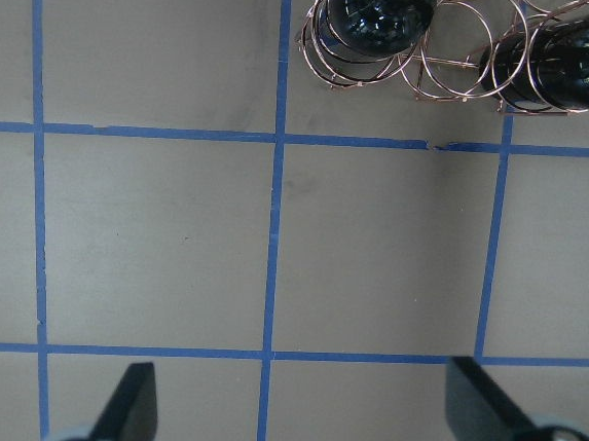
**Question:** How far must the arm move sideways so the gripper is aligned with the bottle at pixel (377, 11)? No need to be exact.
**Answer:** right by 2in

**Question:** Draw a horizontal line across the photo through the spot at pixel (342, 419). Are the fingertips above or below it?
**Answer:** above

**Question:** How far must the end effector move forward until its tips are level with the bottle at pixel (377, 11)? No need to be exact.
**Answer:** about 6in

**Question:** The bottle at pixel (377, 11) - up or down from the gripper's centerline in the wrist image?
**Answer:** up

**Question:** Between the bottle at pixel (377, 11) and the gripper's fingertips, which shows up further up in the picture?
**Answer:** the bottle at pixel (377, 11)

